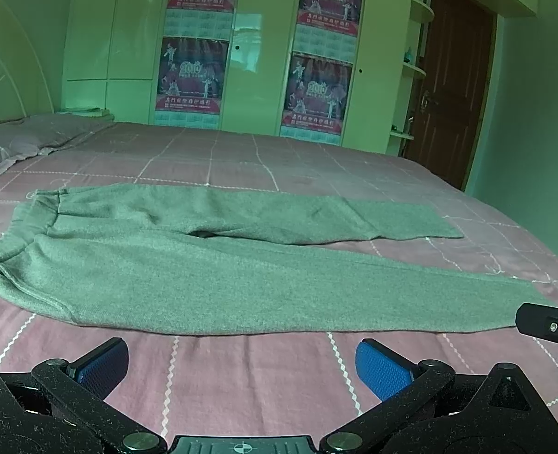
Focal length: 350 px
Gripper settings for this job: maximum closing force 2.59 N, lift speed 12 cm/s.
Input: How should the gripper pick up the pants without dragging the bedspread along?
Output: Pinch just the fabric at the waistband lightly and lift straight up before moving sideways.
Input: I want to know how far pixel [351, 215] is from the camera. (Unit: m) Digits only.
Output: 0.69
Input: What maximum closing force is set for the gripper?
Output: The maximum closing force is set to 2.59 N.
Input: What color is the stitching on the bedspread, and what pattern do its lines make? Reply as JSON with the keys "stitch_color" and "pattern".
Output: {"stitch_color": "white", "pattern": "checked grid"}
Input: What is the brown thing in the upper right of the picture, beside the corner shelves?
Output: A wooden door
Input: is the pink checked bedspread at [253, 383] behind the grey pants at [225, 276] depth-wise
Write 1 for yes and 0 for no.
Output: 0
